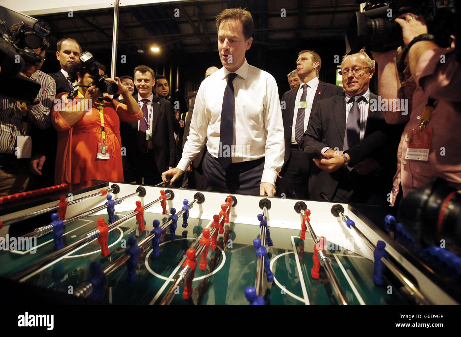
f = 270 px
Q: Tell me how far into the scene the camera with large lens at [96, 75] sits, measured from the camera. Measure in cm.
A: 134.9 cm.
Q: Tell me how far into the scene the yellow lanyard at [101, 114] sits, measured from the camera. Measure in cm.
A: 149.3 cm.
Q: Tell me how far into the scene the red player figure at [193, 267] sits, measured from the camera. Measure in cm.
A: 59.8 cm.
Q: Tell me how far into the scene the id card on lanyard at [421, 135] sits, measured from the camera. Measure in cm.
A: 87.0 cm.
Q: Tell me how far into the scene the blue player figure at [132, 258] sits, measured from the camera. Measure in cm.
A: 62.2 cm.
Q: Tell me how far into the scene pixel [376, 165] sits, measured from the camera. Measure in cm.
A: 135.8 cm.
